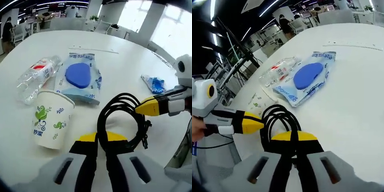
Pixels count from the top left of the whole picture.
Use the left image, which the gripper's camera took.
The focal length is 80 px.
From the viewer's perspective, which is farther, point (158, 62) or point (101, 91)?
point (158, 62)

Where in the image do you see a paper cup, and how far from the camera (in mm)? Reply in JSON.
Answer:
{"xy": [53, 120], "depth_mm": 103}

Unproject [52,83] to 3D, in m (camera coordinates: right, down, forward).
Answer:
(-0.120, -0.035, 0.209)

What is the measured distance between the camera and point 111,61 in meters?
0.35

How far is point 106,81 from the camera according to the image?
0.854 ft

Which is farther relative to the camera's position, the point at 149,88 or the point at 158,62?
the point at 158,62

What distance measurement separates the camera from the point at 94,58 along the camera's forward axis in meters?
0.34

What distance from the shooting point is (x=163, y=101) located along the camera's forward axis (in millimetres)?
107

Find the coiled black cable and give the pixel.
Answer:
(125, 120)

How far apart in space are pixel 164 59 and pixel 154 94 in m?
1.61

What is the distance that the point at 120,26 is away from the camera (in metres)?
2.86

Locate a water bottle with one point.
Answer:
[37,78]

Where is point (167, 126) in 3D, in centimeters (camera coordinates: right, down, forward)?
(24.5, 10.9, 19.9)

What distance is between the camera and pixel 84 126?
162 millimetres

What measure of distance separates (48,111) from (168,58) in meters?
2.61

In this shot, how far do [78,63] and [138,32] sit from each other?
3.28 metres

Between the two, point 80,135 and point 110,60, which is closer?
point 80,135

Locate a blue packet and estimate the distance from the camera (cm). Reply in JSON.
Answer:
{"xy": [154, 85], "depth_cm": 31.2}

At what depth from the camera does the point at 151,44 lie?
1687 millimetres

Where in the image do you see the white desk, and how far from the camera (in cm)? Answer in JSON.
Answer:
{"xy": [131, 68], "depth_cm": 36.6}

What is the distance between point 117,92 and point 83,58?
17.8 cm

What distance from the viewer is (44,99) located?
109mm
